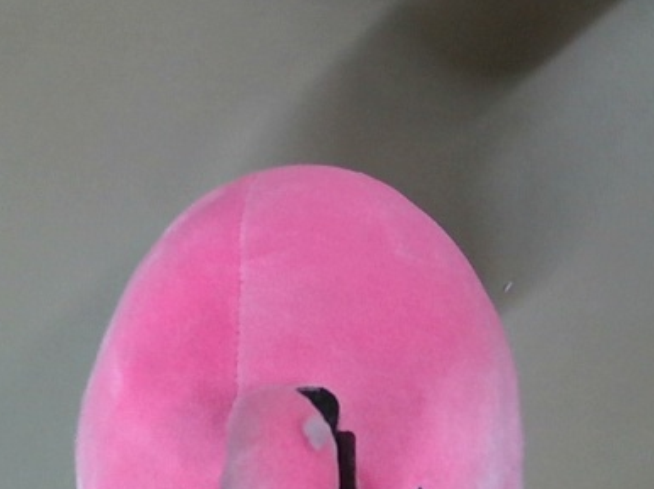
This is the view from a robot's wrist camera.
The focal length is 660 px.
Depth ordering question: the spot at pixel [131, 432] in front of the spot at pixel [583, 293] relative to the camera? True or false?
True
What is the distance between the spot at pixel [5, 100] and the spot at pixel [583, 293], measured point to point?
16.4 inches
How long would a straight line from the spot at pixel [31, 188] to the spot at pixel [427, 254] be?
13.3 inches
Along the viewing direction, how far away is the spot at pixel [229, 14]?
16.9 inches
